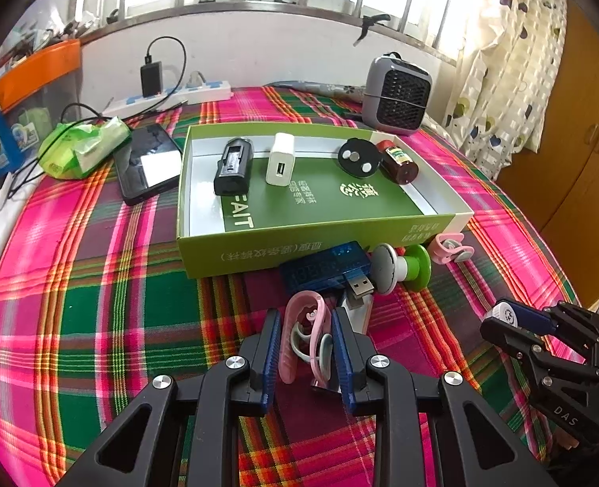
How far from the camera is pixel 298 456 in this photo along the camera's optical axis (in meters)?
0.086

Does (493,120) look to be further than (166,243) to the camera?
Yes

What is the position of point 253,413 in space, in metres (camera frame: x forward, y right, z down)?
(0.065, -0.015, 0.055)

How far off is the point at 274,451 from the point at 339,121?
395 mm

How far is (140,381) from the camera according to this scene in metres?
0.097

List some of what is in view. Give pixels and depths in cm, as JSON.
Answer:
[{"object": "pink clip", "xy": [304, 334], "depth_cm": 11.7}, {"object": "black charger", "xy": [233, 166], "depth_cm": 18.1}, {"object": "box", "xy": [265, 255], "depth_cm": 13.8}]

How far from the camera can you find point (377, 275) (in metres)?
0.148

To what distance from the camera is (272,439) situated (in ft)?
0.299

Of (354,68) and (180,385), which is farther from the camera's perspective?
(354,68)

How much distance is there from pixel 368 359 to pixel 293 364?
0.050 metres

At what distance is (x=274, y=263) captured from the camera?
5.79 inches

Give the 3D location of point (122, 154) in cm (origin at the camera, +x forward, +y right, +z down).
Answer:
(21.8, -20.7, -10.7)

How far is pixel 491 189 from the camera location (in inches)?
12.66

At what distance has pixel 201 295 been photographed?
139mm

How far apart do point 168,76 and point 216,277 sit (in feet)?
1.751

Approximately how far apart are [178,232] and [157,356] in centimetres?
7.0

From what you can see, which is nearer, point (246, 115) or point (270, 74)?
point (246, 115)

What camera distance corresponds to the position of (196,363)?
0.112m
